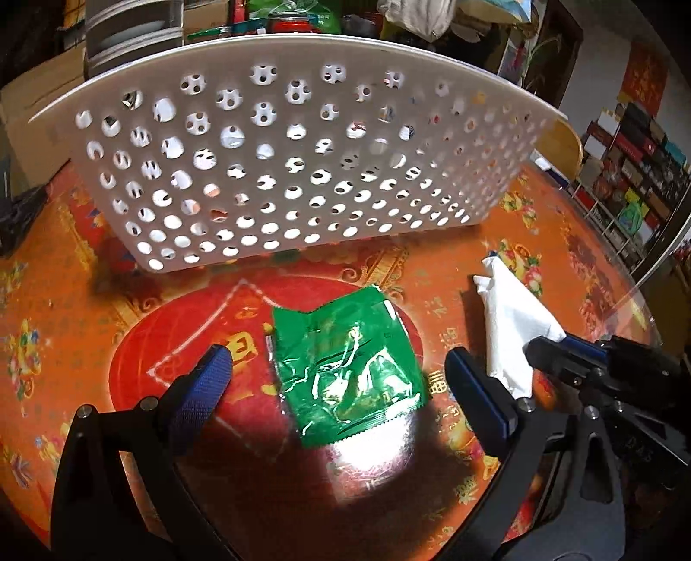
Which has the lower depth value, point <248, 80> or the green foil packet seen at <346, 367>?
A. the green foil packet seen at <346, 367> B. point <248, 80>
B

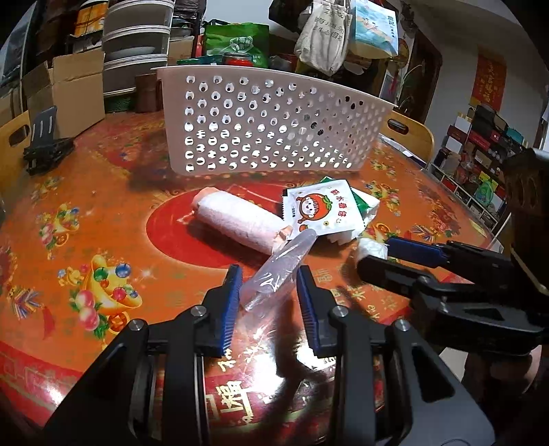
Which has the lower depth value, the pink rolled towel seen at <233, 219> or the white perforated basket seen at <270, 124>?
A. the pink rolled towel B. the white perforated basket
A

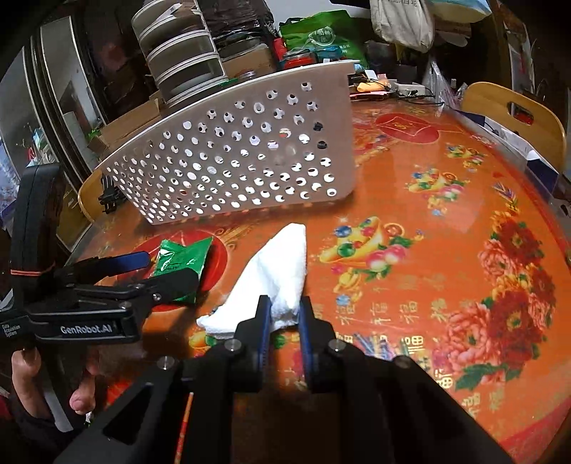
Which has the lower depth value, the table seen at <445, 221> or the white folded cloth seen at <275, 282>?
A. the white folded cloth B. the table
A

